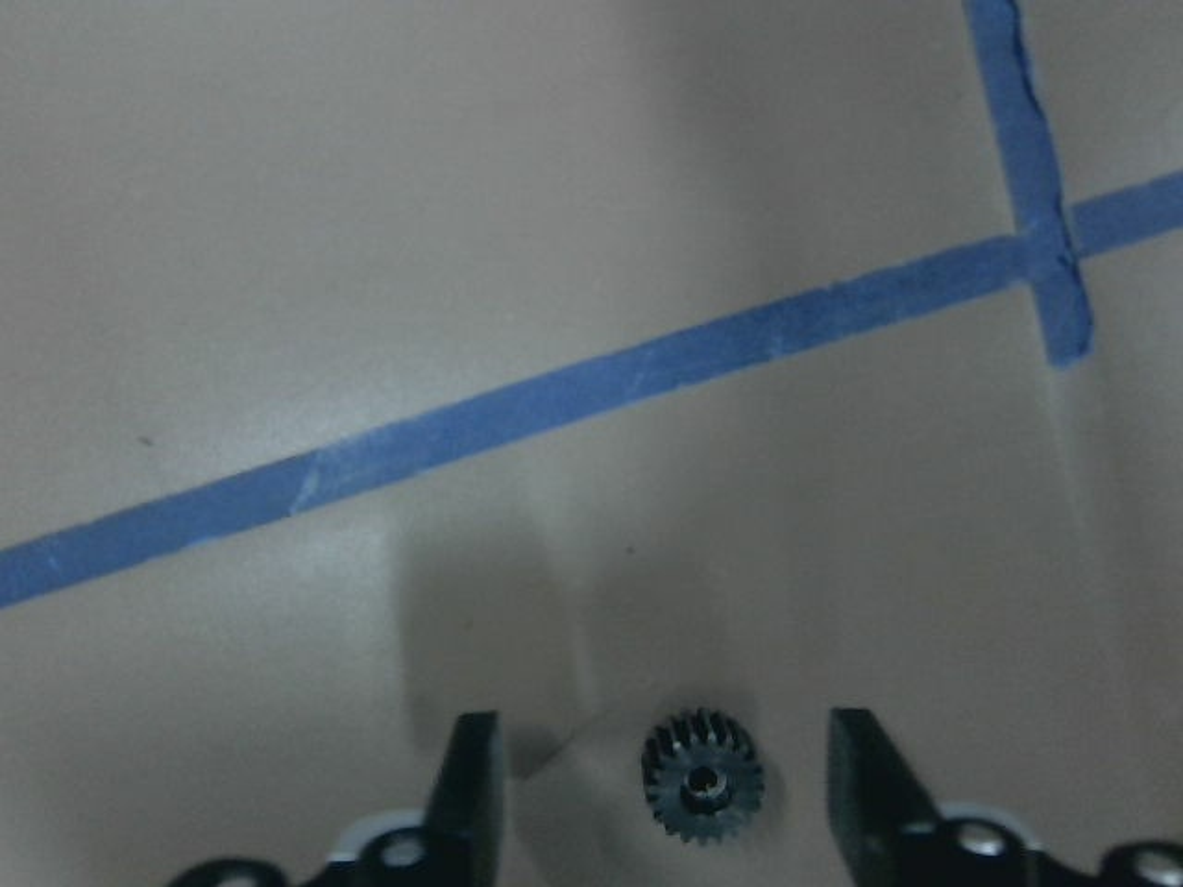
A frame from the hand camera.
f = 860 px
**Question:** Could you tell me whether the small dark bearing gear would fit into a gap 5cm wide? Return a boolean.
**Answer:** true

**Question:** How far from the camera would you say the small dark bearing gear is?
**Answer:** approx. 15.9cm

